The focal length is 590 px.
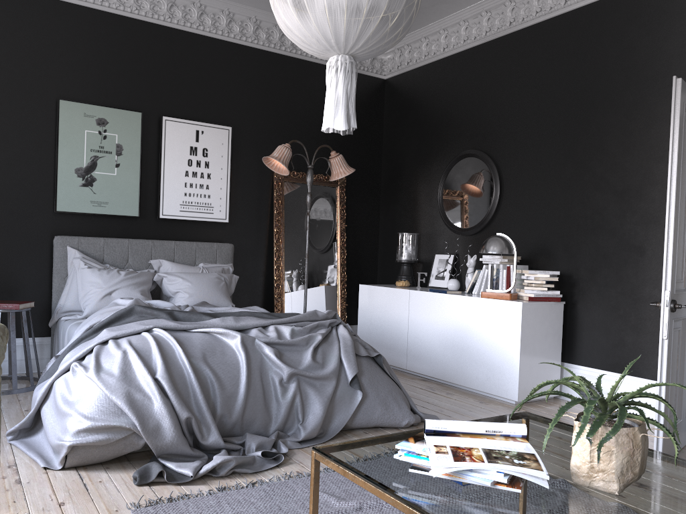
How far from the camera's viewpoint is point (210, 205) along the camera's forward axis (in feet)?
21.2

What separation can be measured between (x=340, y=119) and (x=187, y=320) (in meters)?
1.97

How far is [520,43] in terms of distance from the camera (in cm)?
587

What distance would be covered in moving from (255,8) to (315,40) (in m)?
4.10

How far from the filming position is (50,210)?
5638 mm

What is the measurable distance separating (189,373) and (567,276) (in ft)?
11.5

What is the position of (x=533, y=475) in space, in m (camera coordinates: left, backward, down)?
(-0.53, -1.64, 0.57)

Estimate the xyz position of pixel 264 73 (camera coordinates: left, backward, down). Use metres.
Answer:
(0.89, -6.79, -2.23)

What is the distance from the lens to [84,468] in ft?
10.7

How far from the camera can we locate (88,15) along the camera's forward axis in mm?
5746

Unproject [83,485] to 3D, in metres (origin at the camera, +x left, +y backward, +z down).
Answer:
(1.32, -3.01, 1.10)

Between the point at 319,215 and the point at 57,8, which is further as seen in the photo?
the point at 319,215

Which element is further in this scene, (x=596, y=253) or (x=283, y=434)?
(x=596, y=253)

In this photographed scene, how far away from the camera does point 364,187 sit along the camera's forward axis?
7611mm

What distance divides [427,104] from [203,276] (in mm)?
3335

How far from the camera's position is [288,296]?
22.6ft

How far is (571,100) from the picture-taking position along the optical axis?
5.38 metres

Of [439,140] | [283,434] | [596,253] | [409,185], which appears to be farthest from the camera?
[409,185]

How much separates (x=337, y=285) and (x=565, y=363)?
9.52 feet

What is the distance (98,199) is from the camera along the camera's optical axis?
5.82 m

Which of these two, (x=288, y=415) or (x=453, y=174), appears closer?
(x=288, y=415)

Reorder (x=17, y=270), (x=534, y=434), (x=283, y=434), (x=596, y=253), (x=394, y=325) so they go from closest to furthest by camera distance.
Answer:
(x=534, y=434), (x=283, y=434), (x=596, y=253), (x=17, y=270), (x=394, y=325)

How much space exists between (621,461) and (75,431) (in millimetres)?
2721
